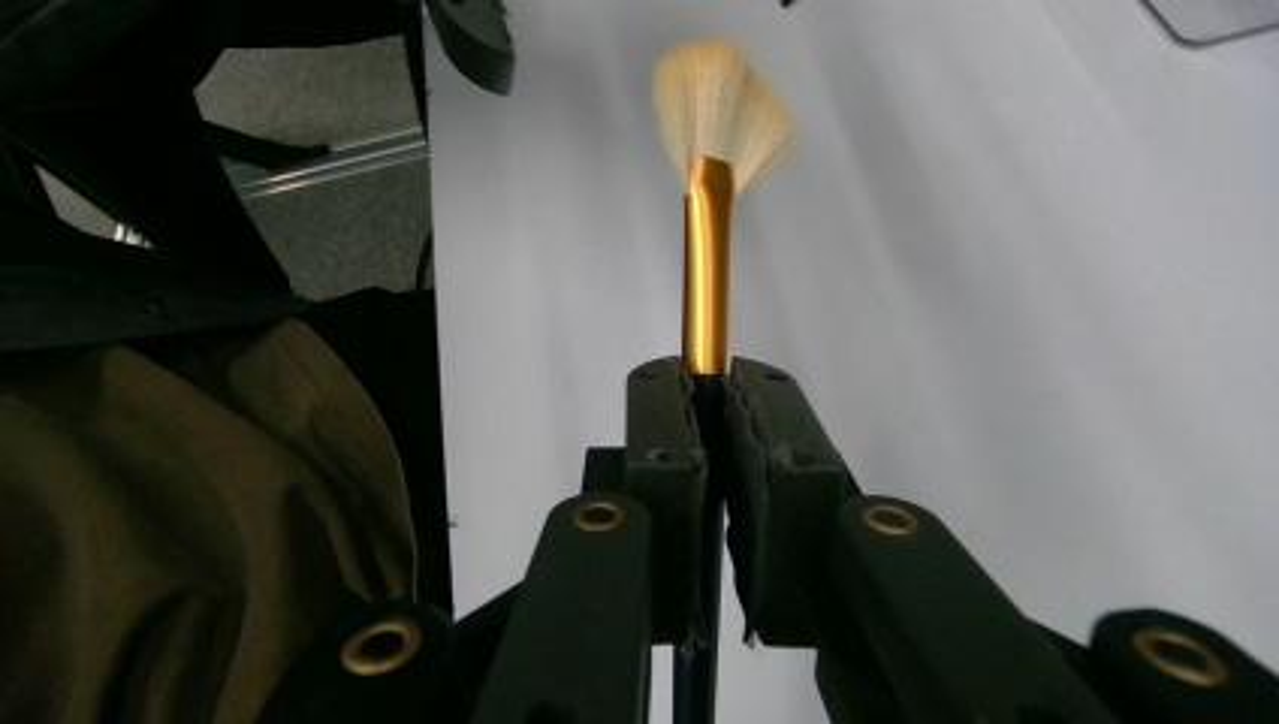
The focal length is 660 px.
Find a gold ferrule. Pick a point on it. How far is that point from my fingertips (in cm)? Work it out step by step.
Where the fingertips would meet: pixel (690, 412), depth ≈ 11.2 cm
Gold ferrule: pixel (704, 257), depth ≈ 8.8 cm
Forward = object depth - fingertip depth = 8.8 - 11.2 = -2.4 cm
Right of the fingertips ≈ 0.0 cm
Down from the fingertips ≈ -2.3 cm
Straight-line distance = √(forward² + right² + down²) = √((-2.4)² + 0.0² + (-2.3)²) = 3.3 cm
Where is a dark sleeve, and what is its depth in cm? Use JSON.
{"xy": [182, 511], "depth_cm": 27.8}
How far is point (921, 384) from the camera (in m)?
0.206
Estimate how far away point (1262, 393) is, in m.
0.189
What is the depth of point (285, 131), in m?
1.243
